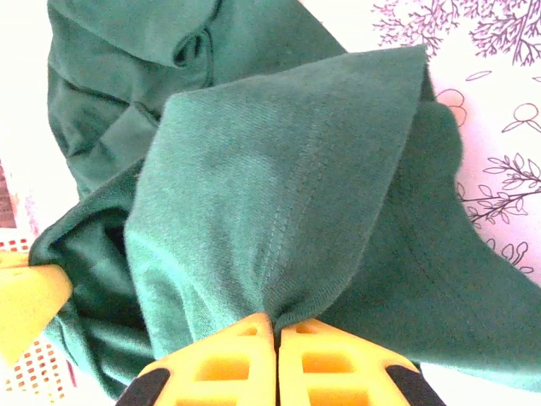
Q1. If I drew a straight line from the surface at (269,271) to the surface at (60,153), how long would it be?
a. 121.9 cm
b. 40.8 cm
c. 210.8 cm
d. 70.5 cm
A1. b

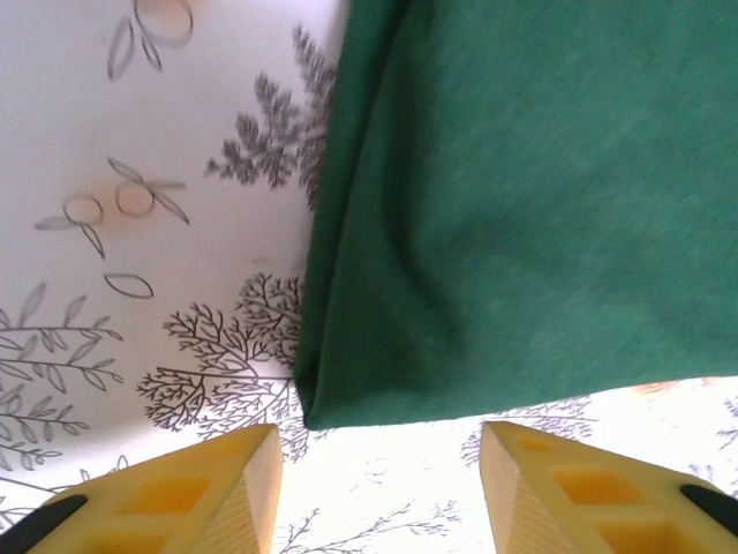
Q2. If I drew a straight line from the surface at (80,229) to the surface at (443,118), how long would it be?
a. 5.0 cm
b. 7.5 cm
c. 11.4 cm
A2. b

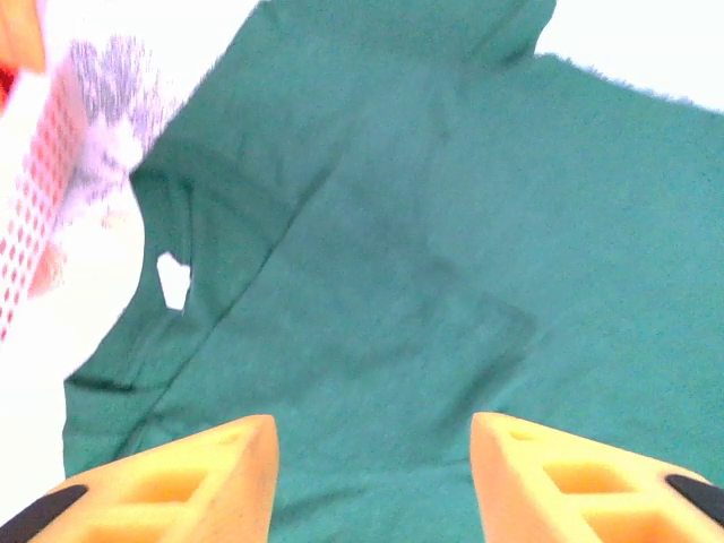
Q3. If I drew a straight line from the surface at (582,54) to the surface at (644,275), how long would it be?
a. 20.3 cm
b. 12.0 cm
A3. a

